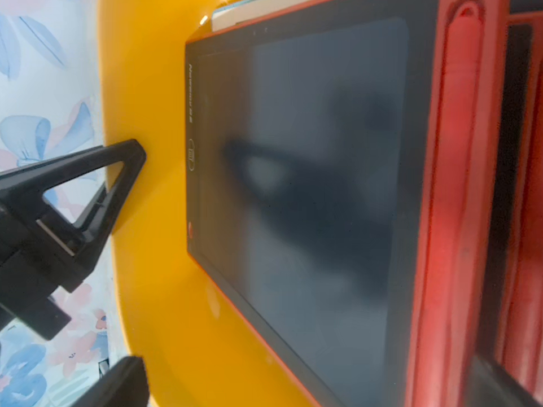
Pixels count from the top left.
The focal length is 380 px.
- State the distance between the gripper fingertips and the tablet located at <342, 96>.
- About 80 mm.
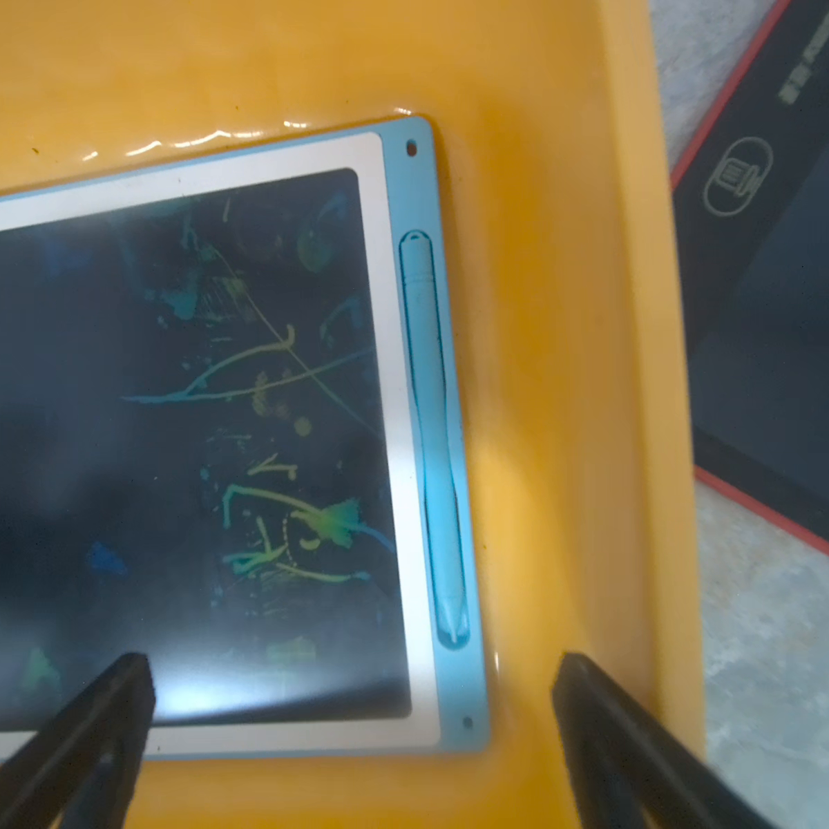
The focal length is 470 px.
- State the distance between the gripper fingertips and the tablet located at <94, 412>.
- About 103 mm.
